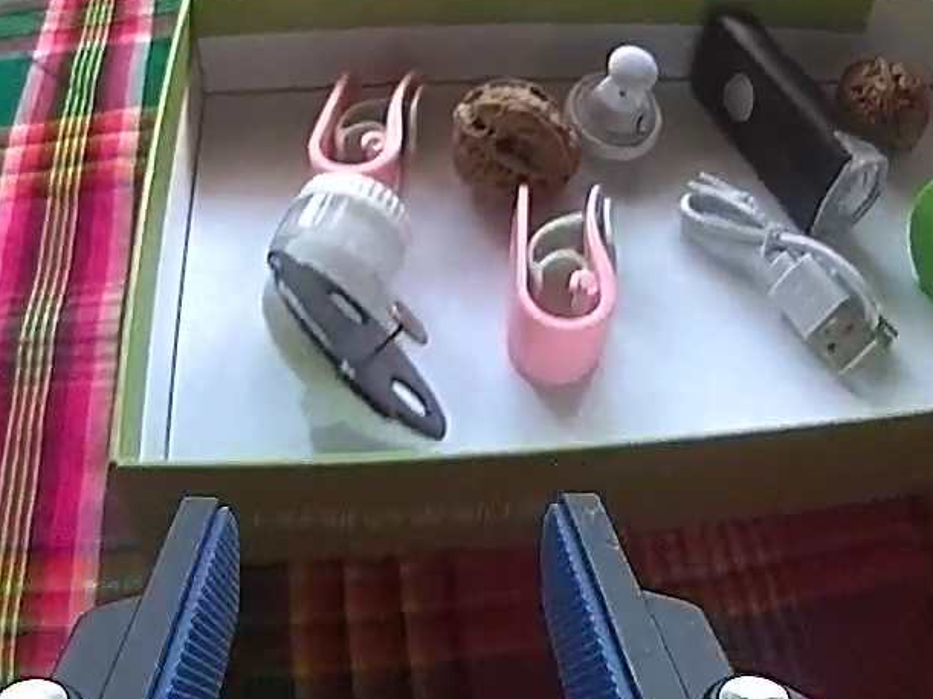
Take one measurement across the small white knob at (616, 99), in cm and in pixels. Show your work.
Actual size ~ 2.4 cm
Opposite edges: (603, 69), (642, 155)
Size in the image = sqrt((642 - 603)**2 + (155 - 69)**2) = 94 px
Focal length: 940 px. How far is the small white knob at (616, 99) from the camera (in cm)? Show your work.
Depth = focal length * actual size / size in the image = 940 * 2.4 / 94 = 24.0 cm
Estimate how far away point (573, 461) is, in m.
0.145
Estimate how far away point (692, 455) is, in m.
0.146
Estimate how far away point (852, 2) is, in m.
0.247
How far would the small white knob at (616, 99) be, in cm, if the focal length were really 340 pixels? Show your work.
Depth = focal length * actual size / size in the image = 340 * 2.4 / 94 = 8.7 cm
